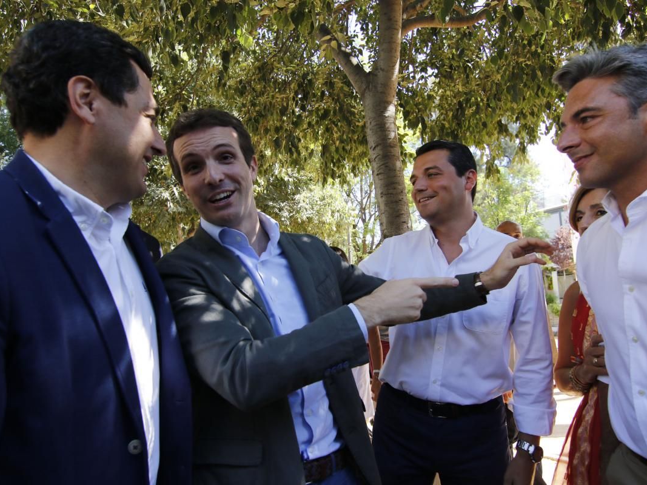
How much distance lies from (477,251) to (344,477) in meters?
1.50

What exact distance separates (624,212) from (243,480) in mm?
1774

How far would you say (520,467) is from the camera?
2.51m

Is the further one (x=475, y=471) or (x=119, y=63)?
(x=475, y=471)

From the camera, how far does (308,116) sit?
6.62 metres

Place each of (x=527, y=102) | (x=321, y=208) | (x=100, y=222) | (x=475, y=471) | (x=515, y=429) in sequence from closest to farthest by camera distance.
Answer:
(x=100, y=222), (x=475, y=471), (x=515, y=429), (x=527, y=102), (x=321, y=208)

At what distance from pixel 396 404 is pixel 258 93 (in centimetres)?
479

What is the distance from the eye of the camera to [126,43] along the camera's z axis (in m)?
1.64

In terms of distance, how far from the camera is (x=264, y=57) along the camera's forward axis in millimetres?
6520

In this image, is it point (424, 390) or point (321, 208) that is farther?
point (321, 208)

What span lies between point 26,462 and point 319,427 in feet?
3.40

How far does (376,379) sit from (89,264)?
331 cm

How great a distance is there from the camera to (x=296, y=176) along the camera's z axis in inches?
655

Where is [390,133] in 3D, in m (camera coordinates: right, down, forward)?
(0.58, -0.94, 4.37)

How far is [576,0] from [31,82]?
5.42 meters

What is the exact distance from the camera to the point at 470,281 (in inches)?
95.3

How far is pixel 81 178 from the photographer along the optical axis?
1.49 metres

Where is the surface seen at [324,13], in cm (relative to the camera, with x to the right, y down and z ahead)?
(1, -210, 462)

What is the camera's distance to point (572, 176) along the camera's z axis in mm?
6127

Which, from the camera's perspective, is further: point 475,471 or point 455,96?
point 455,96

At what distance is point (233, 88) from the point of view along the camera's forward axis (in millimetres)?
6710

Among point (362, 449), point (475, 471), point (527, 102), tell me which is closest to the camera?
point (362, 449)

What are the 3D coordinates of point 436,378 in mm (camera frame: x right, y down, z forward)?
(607, 728, 2696)
